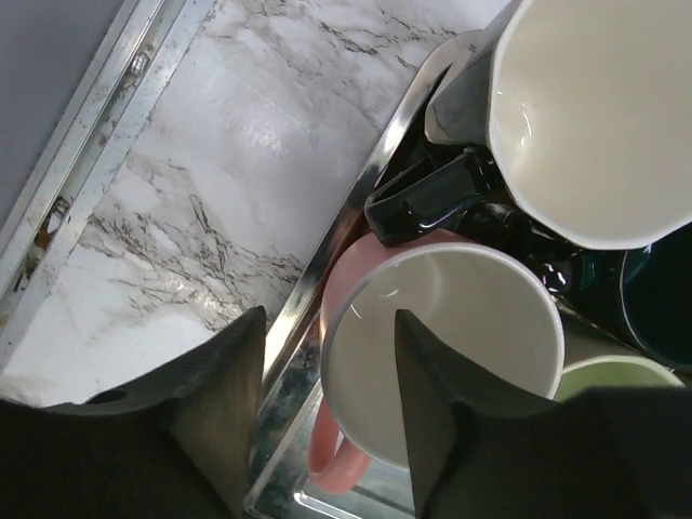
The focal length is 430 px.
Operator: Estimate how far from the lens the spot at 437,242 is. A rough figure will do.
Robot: 13 cm
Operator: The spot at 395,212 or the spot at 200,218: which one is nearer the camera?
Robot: the spot at 395,212
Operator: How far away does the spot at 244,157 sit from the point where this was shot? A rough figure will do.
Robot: 22 cm
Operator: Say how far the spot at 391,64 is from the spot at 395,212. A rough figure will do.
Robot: 12 cm
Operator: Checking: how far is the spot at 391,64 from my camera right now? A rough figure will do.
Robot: 21 cm
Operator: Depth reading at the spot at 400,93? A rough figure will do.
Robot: 22 cm
